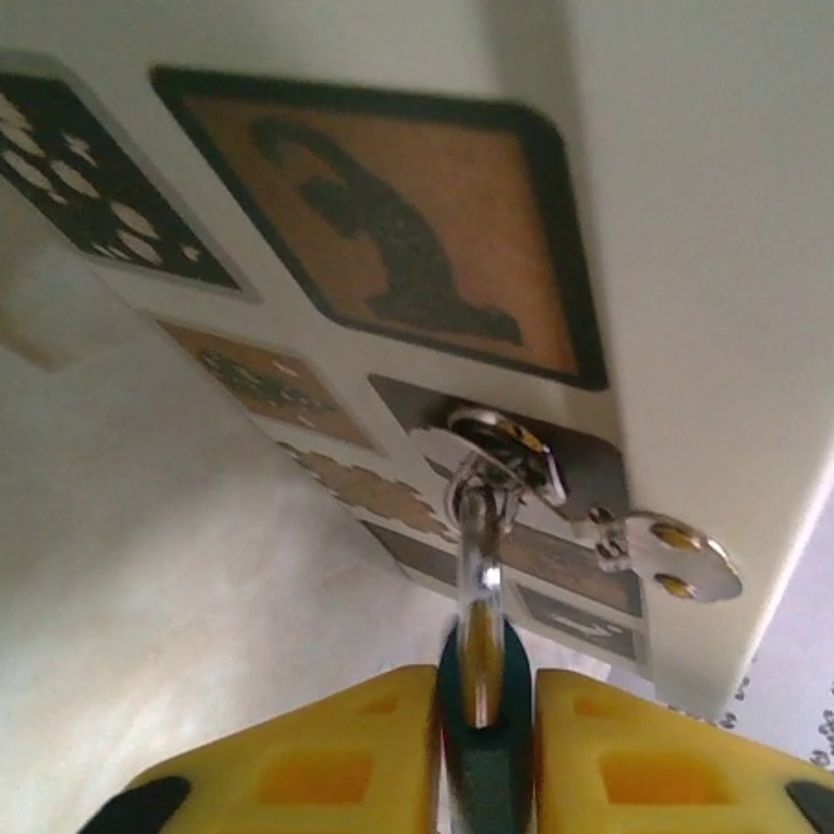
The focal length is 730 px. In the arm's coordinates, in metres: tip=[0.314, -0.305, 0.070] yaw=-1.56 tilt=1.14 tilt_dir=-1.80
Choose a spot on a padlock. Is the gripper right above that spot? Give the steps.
Padlock: pixel (489, 768)
Where the gripper would land: (169, 565)
Error right in the picture ≈ -0.013 m, after correcting for the viewing angle (in raw pixels, the point is right of the landing spot)
Error up in the picture ≈ 0.013 m, after correcting for the viewing angle (in raw pixels, the point is below the landing spot)
Picture right, in the arm's axes = (cos(yaw), sin(yaw)) = (cos(-1.56), sin(-1.56)) = (0.011, -1.000)
Picture up, in the arm's axes = (-sin(yaw), cos(yaw)) = (1.000, 0.011)
Move = error right · picture right + error up · picture up = -0.013 · (0.011, -1.000) + 0.013 · (1.000, 0.011) = (0.013, 0.013) m
Target = tip + move = (0.314, -0.305) + (0.013, 0.013) = (0.327, -0.292) m
Distance to move = √(0.013² + 0.013²) = 0.018 m
Lined up (within 0.02 m)? 0.018 < 0.02, so yes
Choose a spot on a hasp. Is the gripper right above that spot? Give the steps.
Hasp: pixel (502, 445)
Where the gripper would land: (169, 565)
Error right in the picture ≈ 0.007 m
Error up in the picture ≈ 0.037 m
Picture right, in the arm's axes = (cos(yaw), sin(yaw)) = (cos(-1.56), sin(-1.56)) = (0.011, -1.000)
Picture up, in the arm's axes = (-sin(yaw), cos(yaw)) = (1.000, 0.011)
Move = error right · picture right + error up · picture up = 0.007 · (0.011, -1.000) + 0.037 · (1.000, 0.011) = (0.037, -0.007) m
Target = tip + move = (0.314, -0.305) + (0.037, -0.007) = (0.351, -0.312) m
Distance to move = √(0.037² + (-0.007)²) = 0.038 m
Lined up (within 0.02 m)? 0.038 ≥ 0.02, so no
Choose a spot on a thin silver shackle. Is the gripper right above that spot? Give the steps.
Thin silver shackle: pixel (478, 547)
Where the gripper would land: (169, 565)
Error right in the picture ≈ -0.001 m
Error up in the picture ≈ 0.031 m
Picture right, in the arm's axes = (cos(yaw), sin(yaw)) = (cos(-1.56), sin(-1.56)) = (0.011, -1.000)
Picture up, in the arm's axes = (-sin(yaw), cos(yaw)) = (1.000, 0.011)
Move = error right · picture right + error up · picture up = -0.001 · (0.011, -1.000) + 0.031 · (1.000, 0.011) = (0.031, 0.001) m
Target = tip + move = (0.314, -0.305) + (0.031, 0.001) = (0.345, -0.304) m
Distance to move = √(0.031² + 0.001²) = 0.031 m
Lined up (within 0.02 m)? 0.031 ≥ 0.02, so no
